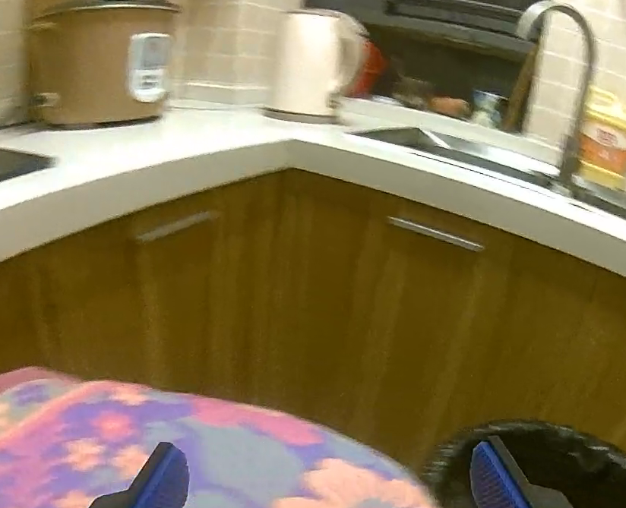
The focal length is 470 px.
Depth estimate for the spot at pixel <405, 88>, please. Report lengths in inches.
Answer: approx. 49.2 inches
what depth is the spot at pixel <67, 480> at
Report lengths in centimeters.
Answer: approx. 23.4 centimeters
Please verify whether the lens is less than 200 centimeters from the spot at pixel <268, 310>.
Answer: yes
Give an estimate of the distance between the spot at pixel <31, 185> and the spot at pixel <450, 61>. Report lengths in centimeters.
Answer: approx. 111.2 centimeters
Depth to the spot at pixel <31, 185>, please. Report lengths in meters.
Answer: approx. 0.415 meters
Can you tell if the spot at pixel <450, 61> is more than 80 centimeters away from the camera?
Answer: yes
